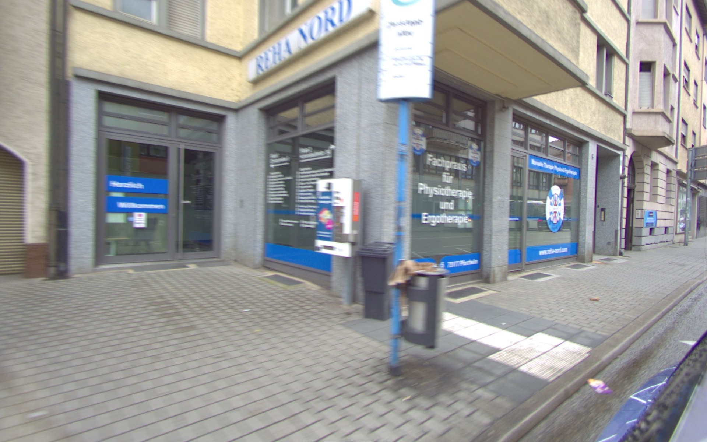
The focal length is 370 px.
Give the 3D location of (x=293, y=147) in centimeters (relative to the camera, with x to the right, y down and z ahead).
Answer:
(-183, -221, 1203)

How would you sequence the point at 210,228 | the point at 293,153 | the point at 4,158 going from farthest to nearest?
1. the point at 293,153
2. the point at 210,228
3. the point at 4,158

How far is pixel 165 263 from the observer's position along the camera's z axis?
796cm

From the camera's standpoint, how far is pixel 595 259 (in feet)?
35.5

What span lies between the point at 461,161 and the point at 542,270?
3.98m

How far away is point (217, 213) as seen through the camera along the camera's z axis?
8.76m

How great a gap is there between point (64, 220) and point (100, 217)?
61 cm

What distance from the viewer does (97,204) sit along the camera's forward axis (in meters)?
7.21

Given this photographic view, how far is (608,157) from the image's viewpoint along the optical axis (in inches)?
507

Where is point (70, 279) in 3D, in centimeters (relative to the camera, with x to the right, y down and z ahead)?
(-502, 108, 658)

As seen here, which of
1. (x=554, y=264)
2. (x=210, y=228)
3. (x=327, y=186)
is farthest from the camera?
(x=554, y=264)

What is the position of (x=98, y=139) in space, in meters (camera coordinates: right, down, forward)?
(-4.93, -1.47, 7.19)

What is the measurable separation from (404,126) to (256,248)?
565cm

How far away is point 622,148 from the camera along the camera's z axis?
1248 cm

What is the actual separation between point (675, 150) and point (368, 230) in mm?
21050

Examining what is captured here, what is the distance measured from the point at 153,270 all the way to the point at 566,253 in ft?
33.5

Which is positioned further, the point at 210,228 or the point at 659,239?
the point at 659,239

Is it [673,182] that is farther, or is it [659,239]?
[673,182]

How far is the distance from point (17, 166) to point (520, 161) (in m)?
10.1

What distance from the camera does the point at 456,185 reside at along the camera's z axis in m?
6.57

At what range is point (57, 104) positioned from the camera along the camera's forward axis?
6679 millimetres

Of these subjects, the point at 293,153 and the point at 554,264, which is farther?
the point at 293,153

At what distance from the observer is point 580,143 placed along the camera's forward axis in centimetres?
1046
